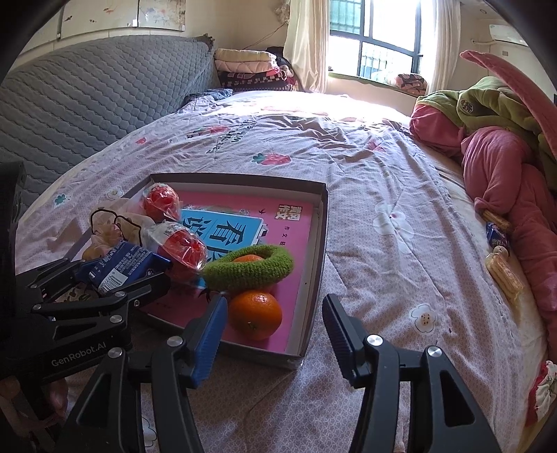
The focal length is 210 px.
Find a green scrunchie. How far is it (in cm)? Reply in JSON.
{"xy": [223, 274], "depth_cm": 14.9}
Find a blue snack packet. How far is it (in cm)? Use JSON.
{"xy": [126, 263], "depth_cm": 13.5}
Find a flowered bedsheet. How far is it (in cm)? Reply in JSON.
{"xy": [405, 268], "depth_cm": 20.3}
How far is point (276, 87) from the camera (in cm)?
144.7
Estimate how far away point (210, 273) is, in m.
0.155
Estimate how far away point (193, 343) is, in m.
0.074
